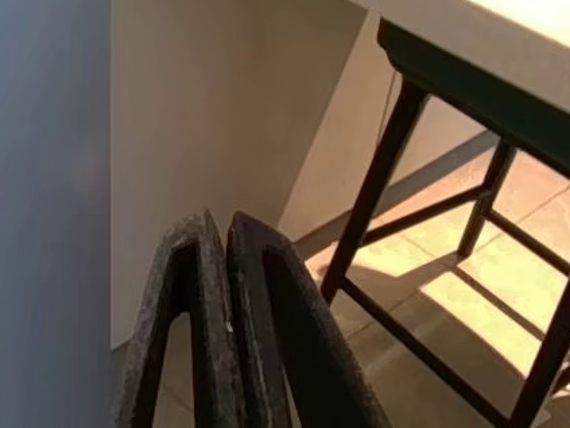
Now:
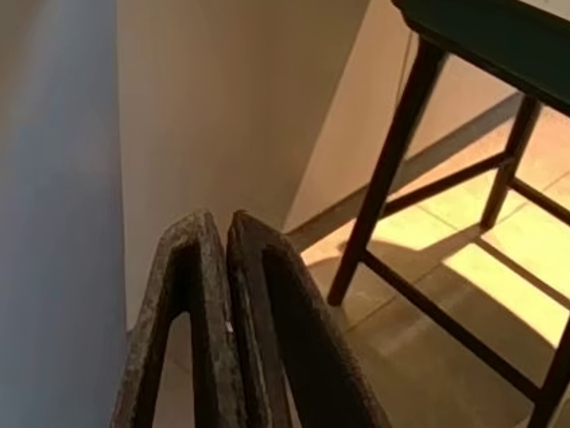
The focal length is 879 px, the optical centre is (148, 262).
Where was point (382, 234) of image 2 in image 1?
[361, 260]
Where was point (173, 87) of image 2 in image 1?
[163, 117]
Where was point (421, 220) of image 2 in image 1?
[400, 247]
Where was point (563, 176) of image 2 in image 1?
[540, 206]
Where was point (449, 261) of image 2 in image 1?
[425, 288]
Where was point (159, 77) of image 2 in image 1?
[150, 108]
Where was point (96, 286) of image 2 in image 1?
[81, 309]
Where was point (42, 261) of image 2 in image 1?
[30, 285]
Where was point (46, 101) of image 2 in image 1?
[40, 134]
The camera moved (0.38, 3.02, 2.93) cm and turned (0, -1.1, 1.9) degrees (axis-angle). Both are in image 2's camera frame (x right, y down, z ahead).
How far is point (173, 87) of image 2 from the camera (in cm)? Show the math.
Same point in image 1: (163, 117)
Lens distortion: small
With the camera's turn undone = (163, 117) rotated by (0, 1.1, -1.9) degrees = (175, 116)
Disparity in y = 116 - 87 = 29 px
Pixels from centre = 116 - 262 = -146 px
Depth = (focal length * move down - pixels from centre * move ahead) / disparity = (879 * 3.02 - (-146) * 2.93) / 29 = (2654.58 - (-427.78)) / 29 = 3082.36 / 29 = 106.3 cm
